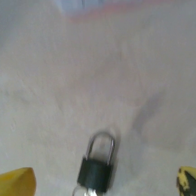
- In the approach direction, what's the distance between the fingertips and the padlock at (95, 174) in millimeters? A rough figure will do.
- 59 mm
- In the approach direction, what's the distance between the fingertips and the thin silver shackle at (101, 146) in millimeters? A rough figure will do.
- 84 mm
